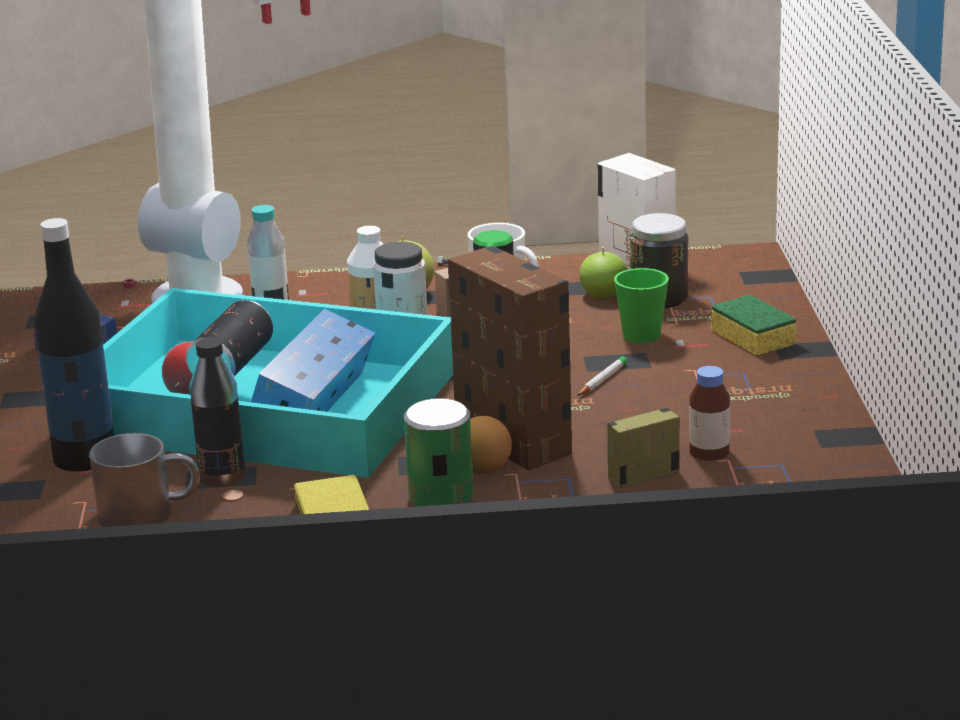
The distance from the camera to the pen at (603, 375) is 2.63 m.
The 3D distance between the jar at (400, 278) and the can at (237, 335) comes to 0.26 m.
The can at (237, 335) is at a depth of 2.55 m.
